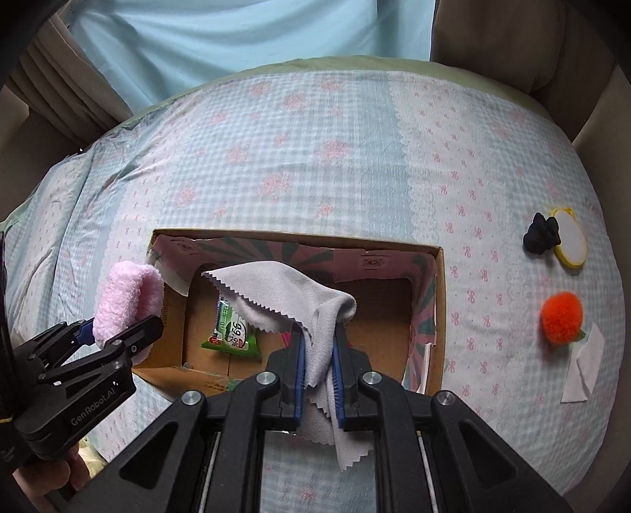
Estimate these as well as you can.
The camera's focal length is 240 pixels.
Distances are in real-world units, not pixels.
distance the spot at pixel (351, 339) to the spot at pixel (498, 367) - 0.209 meters
depth of the spot at pixel (406, 217) - 0.308 meters
depth order the spot at pixel (504, 175) vs the spot at pixel (498, 367) - farther - the spot at pixel (504, 175)
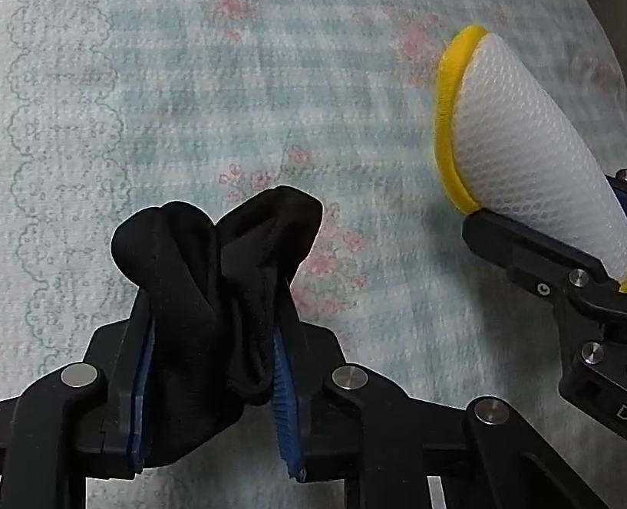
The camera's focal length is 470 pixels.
distance the spot at pixel (337, 63) to the spot at pixel (411, 482) - 0.166 meters
depth of the spot at pixel (120, 377) - 0.078 meters
depth order the spot at pixel (474, 18) vs the spot at pixel (110, 73) - farther - the spot at pixel (474, 18)
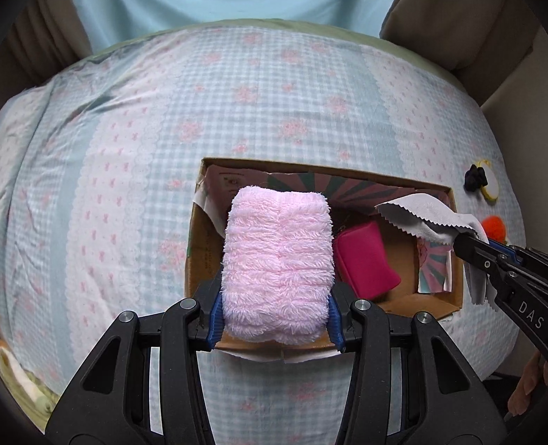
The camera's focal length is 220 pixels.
distance the spot at pixel (320, 123) to the spot at pixel (378, 137) - 0.112 meters
depth of the spot at pixel (404, 341) - 0.064 meters
depth order the spot at pixel (315, 28) vs the spot at pixel (402, 149) - farther - the spot at pixel (315, 28)
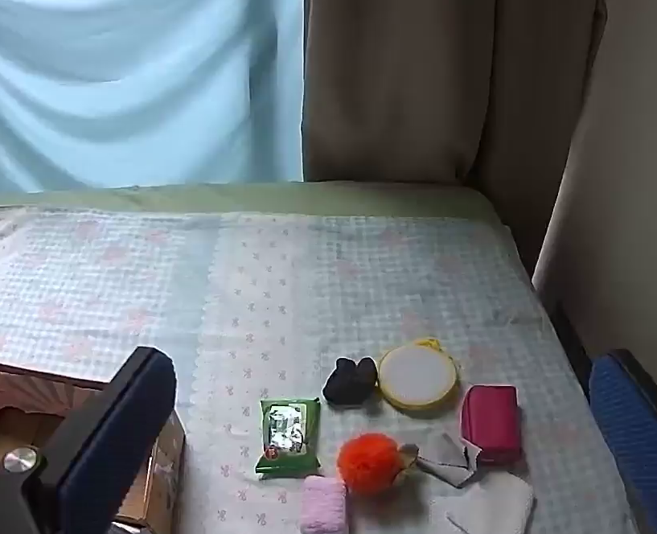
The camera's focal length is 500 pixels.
distance the spot at pixel (46, 166) to the spot at pixel (508, 40) - 1.233 meters
depth of the spot at pixel (400, 268) - 0.834 meters
depth order the spot at pixel (46, 166) vs the spot at pixel (630, 324) - farther - the spot at pixel (46, 166)
